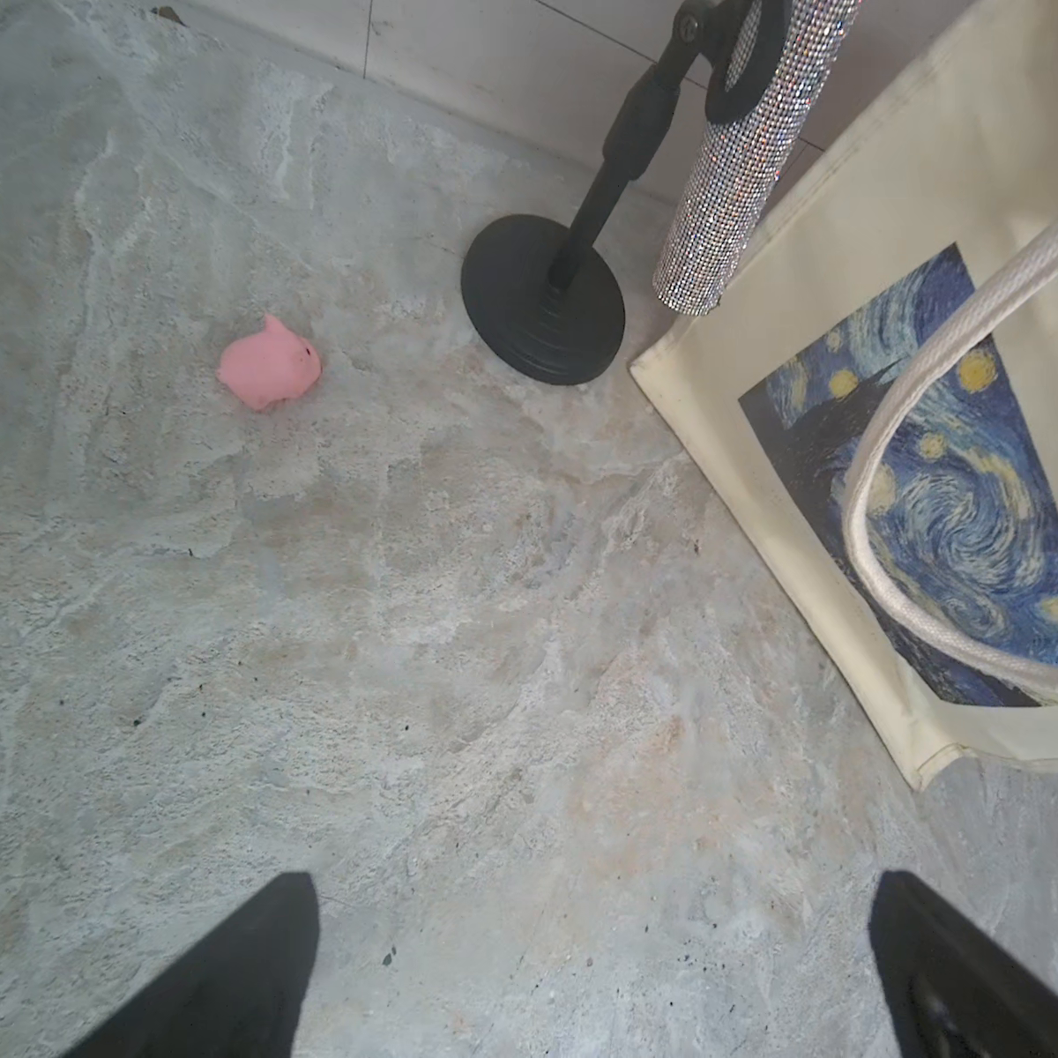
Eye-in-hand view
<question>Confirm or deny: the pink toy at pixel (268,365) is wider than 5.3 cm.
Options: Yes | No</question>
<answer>No</answer>
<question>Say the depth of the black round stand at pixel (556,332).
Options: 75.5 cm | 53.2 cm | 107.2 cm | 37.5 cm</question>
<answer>37.5 cm</answer>
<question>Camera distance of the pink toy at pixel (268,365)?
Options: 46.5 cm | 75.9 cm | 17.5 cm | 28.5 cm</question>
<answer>28.5 cm</answer>
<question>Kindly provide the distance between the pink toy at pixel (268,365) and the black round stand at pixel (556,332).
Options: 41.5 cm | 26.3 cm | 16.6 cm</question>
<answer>16.6 cm</answer>
